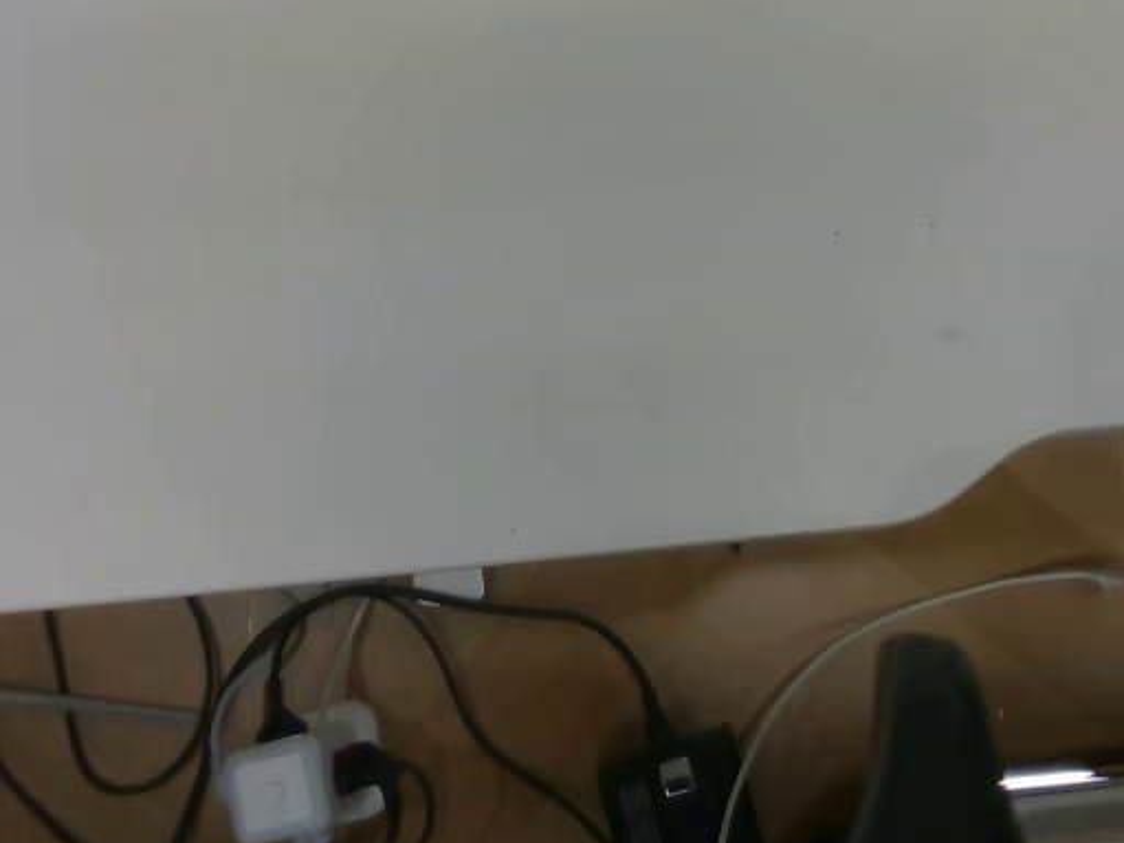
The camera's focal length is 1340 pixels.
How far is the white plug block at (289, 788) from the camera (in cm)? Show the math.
Physical size ≈ 9.3 cm
Endpoints: (228, 801), (329, 780)
Size in the image = √((329 - 228)² + (801 - 780)²) = 103 px
Depth = focal length × physical size / size in the image = 1340 × 9.3 / 103 = 121.0 cm
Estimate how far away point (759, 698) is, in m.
1.319
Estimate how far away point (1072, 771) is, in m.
1.201
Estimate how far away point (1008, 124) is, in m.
0.449
